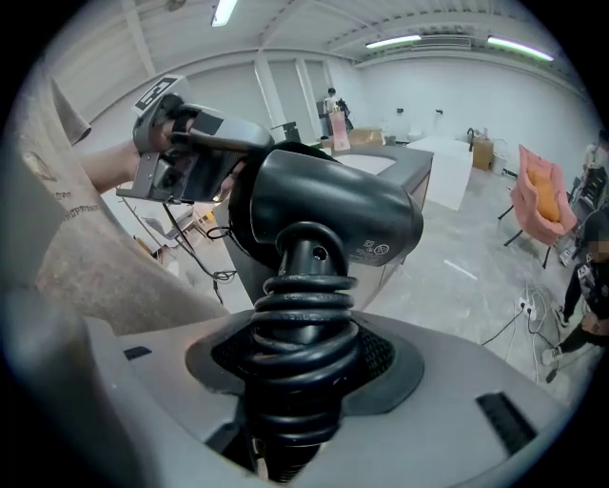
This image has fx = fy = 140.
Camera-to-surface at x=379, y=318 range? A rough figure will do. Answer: About 8 centimetres
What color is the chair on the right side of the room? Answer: Pink, with an orange cushion
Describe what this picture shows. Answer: A fisheye view of a bright white room shows a black hair dryer with its cord coiled around the handle, a person's arm holding a device on the left, and furniture and people in the background.
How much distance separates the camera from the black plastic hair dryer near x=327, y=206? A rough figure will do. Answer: About 10 centimetres
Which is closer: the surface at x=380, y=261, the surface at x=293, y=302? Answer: The surface at x=293, y=302
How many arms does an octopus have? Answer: An octopus has eight arms.
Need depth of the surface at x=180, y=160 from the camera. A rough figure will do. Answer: About 12 centimetres
